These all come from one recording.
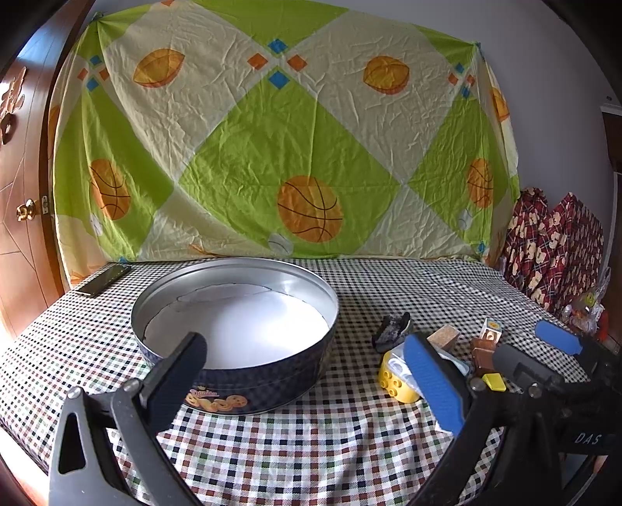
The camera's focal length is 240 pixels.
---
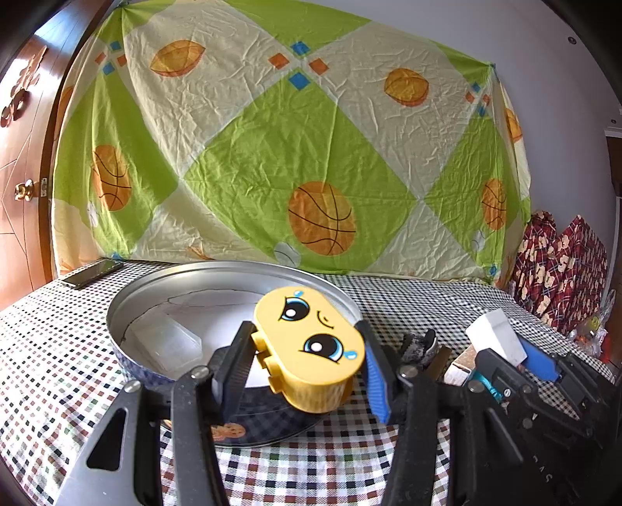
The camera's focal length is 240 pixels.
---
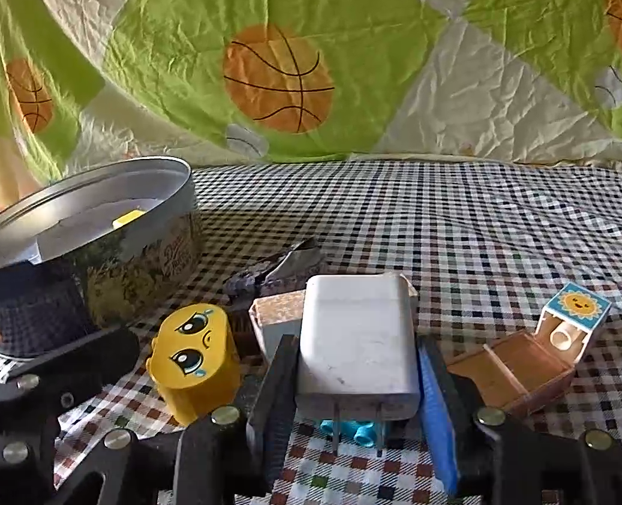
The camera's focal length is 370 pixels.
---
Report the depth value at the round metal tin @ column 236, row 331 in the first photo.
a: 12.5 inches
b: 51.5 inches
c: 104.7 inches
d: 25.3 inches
a: 12.5 inches
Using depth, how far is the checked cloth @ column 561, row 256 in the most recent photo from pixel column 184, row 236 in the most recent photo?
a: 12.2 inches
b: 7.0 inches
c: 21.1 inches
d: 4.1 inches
a: 12.2 inches
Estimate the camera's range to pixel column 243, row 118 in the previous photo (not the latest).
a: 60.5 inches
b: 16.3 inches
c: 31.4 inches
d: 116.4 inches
b: 16.3 inches
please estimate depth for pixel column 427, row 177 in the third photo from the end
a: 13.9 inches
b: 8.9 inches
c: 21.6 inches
c: 21.6 inches
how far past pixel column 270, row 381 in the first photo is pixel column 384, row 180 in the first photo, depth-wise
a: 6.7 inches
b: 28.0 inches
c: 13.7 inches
c: 13.7 inches
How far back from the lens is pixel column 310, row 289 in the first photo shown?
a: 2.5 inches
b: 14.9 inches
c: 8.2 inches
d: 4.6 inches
b: 14.9 inches
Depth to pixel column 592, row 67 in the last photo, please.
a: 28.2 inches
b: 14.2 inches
b: 14.2 inches
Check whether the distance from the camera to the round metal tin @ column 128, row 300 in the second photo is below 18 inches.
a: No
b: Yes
b: Yes
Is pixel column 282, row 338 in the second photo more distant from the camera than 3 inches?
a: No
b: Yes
b: Yes
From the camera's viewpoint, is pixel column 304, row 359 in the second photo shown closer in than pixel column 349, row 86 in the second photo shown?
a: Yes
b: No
a: Yes
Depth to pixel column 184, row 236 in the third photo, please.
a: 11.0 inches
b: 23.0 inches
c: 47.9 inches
a: 11.0 inches
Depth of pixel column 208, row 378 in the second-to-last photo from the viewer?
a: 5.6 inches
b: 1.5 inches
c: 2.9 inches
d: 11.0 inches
c: 2.9 inches
